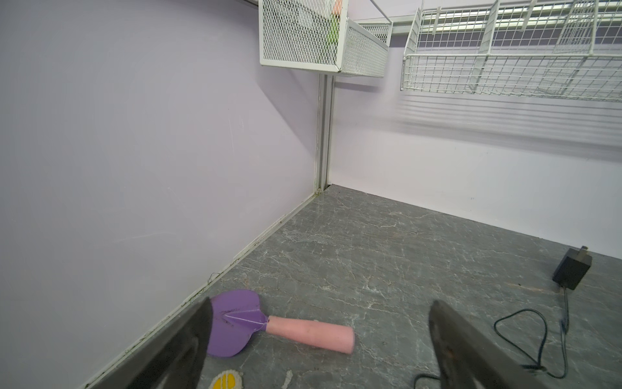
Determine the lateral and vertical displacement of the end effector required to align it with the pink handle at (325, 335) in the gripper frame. right 13 mm; down 160 mm
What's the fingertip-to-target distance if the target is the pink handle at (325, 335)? 185 mm
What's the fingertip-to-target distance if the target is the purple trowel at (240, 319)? 205 mm
